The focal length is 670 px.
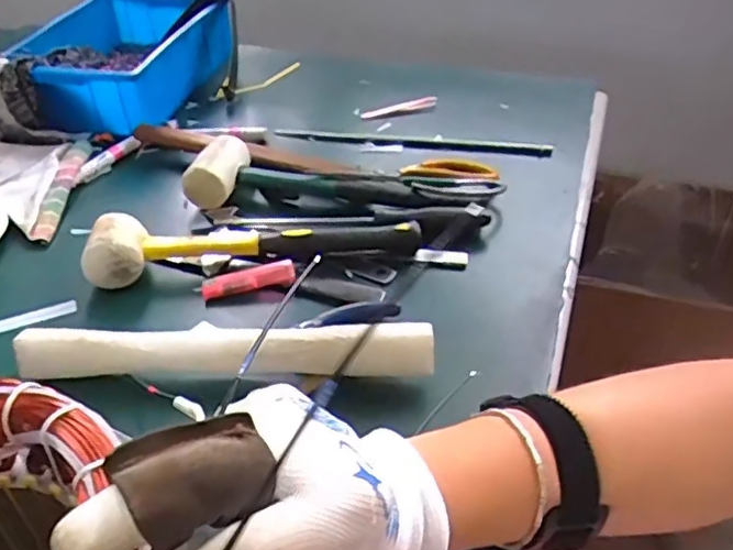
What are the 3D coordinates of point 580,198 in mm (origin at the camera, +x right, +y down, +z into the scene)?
(207, -74, 666)

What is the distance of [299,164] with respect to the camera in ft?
2.25

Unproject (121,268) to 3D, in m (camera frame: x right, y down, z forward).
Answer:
(-0.203, -0.005, 0.539)

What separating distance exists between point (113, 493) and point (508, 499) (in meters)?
0.17

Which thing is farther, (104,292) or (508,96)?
(508,96)

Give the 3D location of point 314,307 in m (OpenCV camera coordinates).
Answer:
(-0.043, 0.027, 0.545)

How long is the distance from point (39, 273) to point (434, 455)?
17.34 inches

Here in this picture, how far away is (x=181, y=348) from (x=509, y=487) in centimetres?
26.5

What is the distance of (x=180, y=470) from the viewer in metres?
0.19

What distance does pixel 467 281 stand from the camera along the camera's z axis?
585mm

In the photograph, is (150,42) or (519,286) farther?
(150,42)

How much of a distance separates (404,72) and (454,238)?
0.35 metres

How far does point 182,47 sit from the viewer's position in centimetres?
81.4

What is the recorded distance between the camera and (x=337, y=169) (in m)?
0.68

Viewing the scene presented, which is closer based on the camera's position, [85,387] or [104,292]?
[85,387]

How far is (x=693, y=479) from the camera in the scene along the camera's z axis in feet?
1.09

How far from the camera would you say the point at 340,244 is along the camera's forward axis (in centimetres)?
57.8

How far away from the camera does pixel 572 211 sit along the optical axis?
0.68 m

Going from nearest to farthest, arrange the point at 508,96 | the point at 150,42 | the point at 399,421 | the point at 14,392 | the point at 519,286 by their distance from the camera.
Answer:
the point at 14,392
the point at 399,421
the point at 519,286
the point at 508,96
the point at 150,42

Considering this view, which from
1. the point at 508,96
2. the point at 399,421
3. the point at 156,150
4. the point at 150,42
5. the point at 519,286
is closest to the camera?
the point at 399,421

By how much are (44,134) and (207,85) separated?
0.772ft

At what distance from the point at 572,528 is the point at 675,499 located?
2.23 inches

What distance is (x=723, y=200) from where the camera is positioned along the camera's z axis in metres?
1.25
